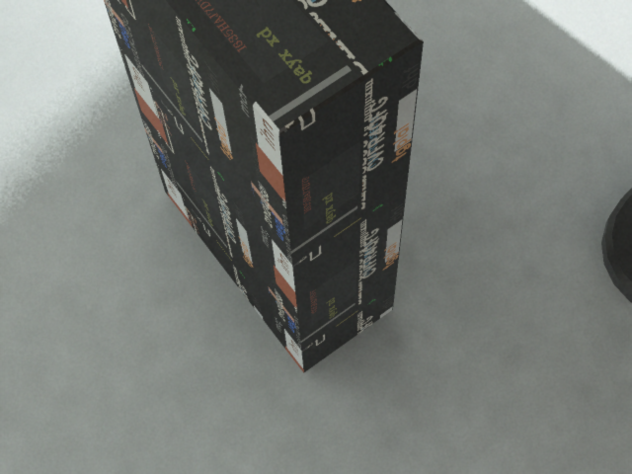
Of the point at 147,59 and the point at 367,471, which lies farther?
the point at 367,471

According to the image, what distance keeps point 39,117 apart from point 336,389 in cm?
15.3

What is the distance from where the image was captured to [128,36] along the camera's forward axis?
0.31 meters

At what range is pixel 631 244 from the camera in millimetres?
400

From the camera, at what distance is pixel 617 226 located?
40.2cm

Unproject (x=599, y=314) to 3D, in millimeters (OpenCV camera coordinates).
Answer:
(98, 27, 400)

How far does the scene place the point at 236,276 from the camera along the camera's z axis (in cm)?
39.5

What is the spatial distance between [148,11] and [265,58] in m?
0.04

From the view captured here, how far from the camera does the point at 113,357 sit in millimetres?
398

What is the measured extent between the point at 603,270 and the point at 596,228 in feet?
0.05

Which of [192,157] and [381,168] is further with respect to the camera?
[192,157]

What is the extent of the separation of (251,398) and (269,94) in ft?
0.56

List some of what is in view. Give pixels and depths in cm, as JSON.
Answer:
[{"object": "box", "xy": [283, 147], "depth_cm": 24.6}]

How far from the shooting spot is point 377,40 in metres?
0.25

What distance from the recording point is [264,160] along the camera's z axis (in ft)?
0.86

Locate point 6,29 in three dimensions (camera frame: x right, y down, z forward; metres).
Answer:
(-0.120, -0.081, 0.452)

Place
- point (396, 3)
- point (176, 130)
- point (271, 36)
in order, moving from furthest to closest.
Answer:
point (396, 3) → point (176, 130) → point (271, 36)

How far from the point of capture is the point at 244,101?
0.25 m
